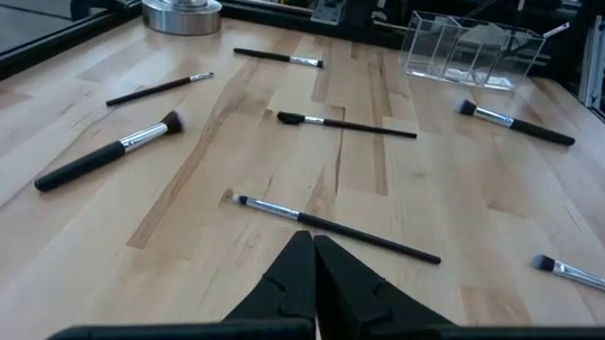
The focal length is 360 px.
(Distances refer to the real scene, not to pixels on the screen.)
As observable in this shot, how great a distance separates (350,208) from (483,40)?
16.43 inches

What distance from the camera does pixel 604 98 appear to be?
67.5 cm

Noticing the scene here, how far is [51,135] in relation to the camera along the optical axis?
0.951 ft

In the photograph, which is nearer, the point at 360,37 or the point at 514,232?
the point at 514,232

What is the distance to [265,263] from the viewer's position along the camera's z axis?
22.4cm

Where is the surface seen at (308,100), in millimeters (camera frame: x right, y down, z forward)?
(5, -81, 432)

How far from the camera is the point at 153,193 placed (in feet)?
0.840

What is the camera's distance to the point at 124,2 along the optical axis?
58.6cm

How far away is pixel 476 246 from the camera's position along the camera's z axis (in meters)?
0.268

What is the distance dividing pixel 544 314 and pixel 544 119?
37.9cm

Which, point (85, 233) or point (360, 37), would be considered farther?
point (360, 37)

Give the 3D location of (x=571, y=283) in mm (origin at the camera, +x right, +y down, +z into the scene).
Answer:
(178, 76, 245)

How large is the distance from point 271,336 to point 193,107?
363mm

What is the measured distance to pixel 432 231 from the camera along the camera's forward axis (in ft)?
0.907

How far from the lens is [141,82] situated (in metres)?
0.397

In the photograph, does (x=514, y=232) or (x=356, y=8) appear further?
(x=356, y=8)

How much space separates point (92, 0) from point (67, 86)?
29.4 cm
